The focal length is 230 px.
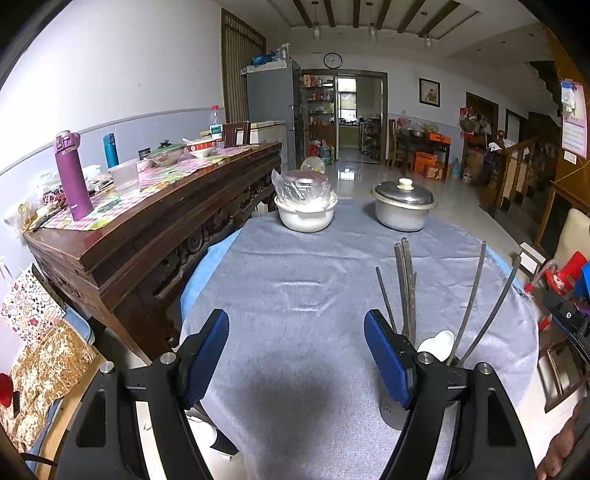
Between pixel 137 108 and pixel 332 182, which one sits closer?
pixel 137 108

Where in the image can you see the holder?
(393, 415)

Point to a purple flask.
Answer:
(72, 174)

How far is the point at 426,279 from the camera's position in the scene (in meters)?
0.44

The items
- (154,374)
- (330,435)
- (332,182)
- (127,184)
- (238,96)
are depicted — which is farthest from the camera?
(332,182)

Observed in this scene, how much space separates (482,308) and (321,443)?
0.41 metres

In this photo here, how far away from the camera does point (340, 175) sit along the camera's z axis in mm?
3333

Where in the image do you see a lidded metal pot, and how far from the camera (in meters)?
(403, 207), 0.562 meters

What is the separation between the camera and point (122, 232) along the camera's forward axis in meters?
0.28

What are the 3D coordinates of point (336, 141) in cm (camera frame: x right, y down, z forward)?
(85.5, -227.4, 418.5)

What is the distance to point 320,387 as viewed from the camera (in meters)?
0.27

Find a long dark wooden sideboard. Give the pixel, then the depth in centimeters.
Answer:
[148, 236], 34.9 centimeters

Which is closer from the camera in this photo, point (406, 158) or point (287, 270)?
point (287, 270)

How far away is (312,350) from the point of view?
1.065 ft

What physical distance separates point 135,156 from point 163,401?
1.64m

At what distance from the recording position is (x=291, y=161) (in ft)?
9.14

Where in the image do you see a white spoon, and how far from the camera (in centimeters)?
(437,343), 18.3 centimeters

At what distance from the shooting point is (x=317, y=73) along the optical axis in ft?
11.26

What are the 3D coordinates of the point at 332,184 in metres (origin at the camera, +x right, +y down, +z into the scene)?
(0.522, -0.948, 2.977)

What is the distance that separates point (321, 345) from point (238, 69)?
10.391ft

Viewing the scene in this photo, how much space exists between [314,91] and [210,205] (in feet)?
14.91

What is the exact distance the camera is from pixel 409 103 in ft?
10.93
